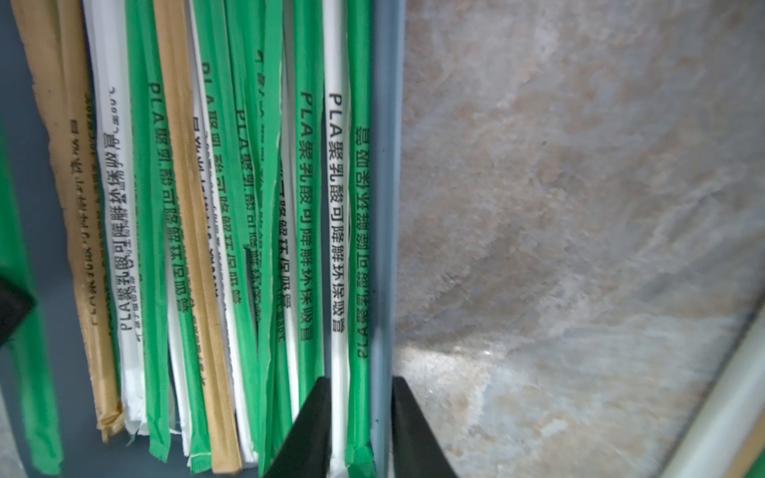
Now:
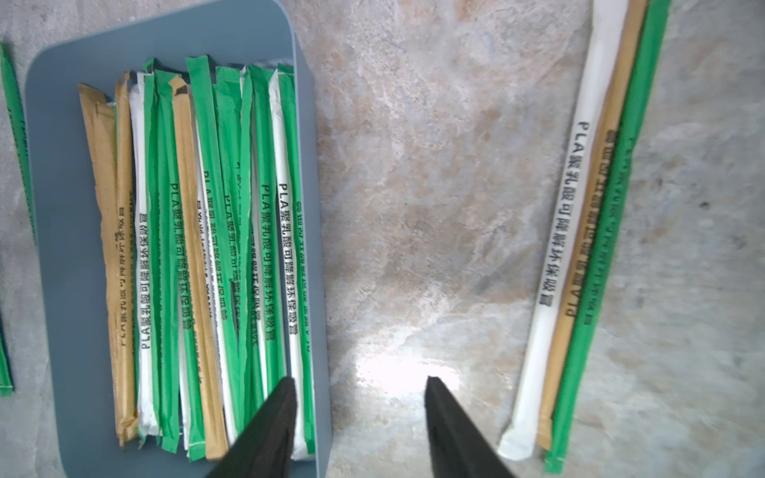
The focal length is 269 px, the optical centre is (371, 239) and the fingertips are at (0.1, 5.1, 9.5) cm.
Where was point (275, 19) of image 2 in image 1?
out of view
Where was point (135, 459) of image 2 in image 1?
[122, 462]
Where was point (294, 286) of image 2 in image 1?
[344, 263]
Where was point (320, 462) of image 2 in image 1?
out of view
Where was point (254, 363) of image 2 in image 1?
[280, 367]
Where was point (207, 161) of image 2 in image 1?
[208, 45]
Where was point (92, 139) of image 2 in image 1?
[18, 2]
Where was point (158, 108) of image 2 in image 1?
out of view
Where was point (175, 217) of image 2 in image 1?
[158, 141]
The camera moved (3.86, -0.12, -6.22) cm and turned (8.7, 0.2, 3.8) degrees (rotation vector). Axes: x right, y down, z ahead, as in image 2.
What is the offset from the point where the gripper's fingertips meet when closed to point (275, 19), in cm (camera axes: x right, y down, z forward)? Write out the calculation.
Same point in image 1: out of view, so can't triangulate
Estimated depth ≈ 14.6 cm
Right of the camera ≈ -5.2 cm
Down from the camera ≈ -11.2 cm
Offset = (right, down, depth) - fingertips = (-5.2, -11.2, 14.6) - (0.1, 5.1, 9.5) = (-5.3, -16.3, 5.1) cm
Would the fingertips close on that exact spot? no
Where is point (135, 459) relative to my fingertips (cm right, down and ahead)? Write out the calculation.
Same point in image 1: (122, 462)
Lens distortion: small
Without the rotation = (122, 462) rotated by (-8.7, -0.2, -3.8) degrees = (98, 563)
Shift in y = 563 - 459 = 104 px
Pixels from centre = 563 - 239 = 324 px
Depth = (focal length * move down - pixels from centre * move ahead) / shift = (269 * (-0.12) - 324 * (-6.22)) / 104 = (-32.28 - (-2015.28)) / 104 = 1983 / 104 = 19.1 cm
Right of the camera ≈ -16.8 cm
Down from the camera ≈ 14.7 cm
Offset = (right, down, depth) - fingertips = (-16.8, 14.7, 19.1) - (0.1, 5.1, 9.5) = (-16.9, 9.6, 9.6) cm
Would the fingertips close on that exact spot? no
